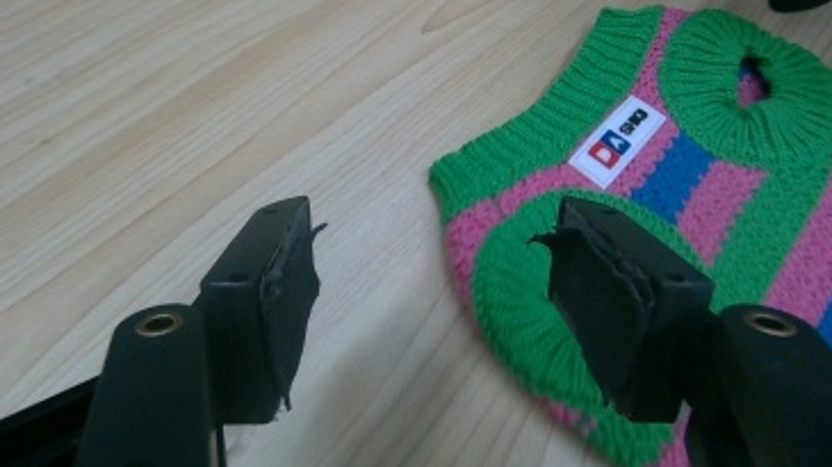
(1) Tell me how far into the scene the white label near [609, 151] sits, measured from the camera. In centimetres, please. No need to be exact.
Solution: 17
